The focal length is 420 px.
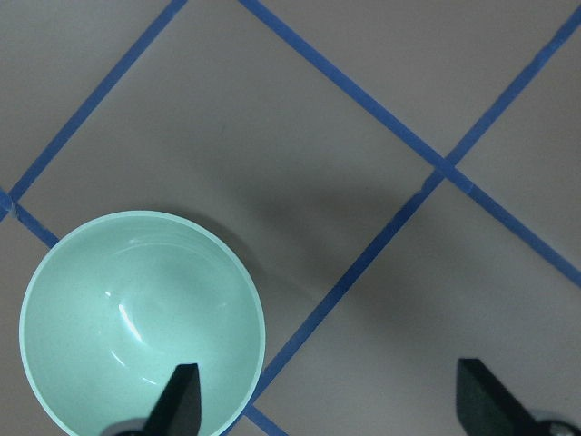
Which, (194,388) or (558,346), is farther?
(558,346)

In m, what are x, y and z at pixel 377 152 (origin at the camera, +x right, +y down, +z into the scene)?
(0.062, -0.050, 0.311)

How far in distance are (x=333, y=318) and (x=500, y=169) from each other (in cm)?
16.4

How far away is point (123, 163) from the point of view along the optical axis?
0.32 m

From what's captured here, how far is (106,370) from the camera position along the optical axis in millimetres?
290

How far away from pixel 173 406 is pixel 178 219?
151 mm

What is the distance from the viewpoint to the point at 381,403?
0.31 metres

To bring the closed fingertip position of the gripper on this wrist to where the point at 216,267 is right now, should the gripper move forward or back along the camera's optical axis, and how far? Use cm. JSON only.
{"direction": "forward", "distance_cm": 13.9}

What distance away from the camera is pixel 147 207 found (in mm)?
315

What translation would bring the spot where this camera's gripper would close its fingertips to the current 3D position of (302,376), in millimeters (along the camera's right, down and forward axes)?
(-5, 58, 151)

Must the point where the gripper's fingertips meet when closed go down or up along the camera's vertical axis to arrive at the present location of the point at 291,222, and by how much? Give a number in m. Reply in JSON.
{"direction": "up", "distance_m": 0.056}

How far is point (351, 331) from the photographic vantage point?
310 mm

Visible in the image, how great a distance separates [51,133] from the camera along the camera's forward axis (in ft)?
1.04

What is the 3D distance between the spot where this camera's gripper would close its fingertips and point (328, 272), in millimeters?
153

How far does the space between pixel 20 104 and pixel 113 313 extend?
17.5cm

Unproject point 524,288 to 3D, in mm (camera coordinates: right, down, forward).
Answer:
(168, 50, 306)

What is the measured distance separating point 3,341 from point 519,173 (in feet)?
1.33

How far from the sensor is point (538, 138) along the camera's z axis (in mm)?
308

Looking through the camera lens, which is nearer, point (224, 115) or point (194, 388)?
point (194, 388)

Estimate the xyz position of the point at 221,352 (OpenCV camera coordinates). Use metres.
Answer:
(-0.051, 0.094, 0.296)

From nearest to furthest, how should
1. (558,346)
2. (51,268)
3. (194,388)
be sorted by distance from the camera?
(194,388), (51,268), (558,346)

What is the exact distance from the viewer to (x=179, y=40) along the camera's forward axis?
1.036ft

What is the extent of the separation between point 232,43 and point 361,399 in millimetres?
281

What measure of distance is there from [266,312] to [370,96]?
17.8 centimetres

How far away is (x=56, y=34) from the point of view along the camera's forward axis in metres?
0.32

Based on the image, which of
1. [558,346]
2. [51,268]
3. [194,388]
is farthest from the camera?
[558,346]

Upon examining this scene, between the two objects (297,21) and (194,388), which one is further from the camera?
(297,21)
